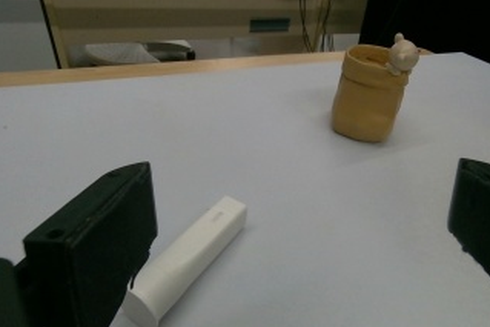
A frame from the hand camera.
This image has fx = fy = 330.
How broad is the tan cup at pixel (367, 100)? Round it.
Close to 6 centimetres.
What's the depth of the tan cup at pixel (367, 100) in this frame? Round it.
It's roughly 32 centimetres from the lens.
